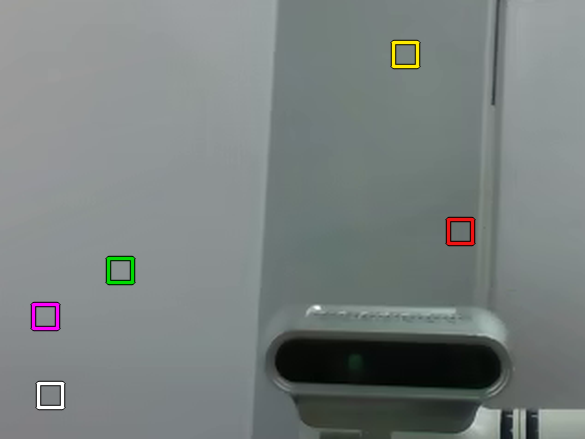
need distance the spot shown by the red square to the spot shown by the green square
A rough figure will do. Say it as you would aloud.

Fifty-seven centimetres

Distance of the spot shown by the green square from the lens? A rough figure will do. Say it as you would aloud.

Eighty-seven centimetres

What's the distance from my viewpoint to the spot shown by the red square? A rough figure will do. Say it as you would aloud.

One hundred thirty-three centimetres

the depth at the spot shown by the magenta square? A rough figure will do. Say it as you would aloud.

Eighty-six centimetres

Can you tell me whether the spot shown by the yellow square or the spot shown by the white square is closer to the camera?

The spot shown by the white square

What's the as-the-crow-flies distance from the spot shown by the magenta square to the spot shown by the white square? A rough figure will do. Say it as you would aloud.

Six centimetres

